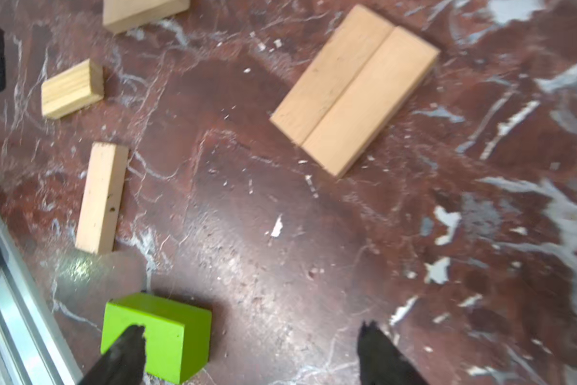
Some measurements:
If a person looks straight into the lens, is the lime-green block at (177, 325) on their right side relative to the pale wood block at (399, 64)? Yes
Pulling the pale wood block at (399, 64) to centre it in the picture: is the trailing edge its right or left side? Right
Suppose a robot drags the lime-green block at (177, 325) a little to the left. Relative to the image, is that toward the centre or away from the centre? Away from the centre
